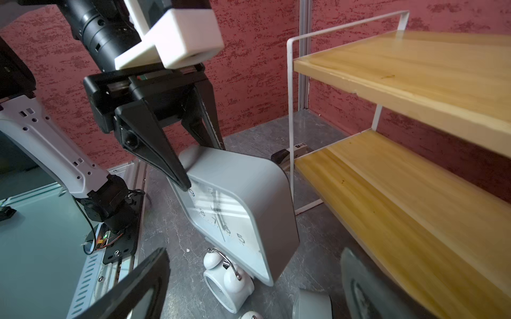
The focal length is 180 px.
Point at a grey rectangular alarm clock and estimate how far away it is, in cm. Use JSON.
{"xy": [243, 199], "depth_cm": 11.3}
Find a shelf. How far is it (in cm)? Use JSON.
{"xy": [415, 83], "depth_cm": 14.4}
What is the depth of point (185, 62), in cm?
11.7
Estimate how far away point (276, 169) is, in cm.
13.1
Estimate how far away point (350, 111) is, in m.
0.65
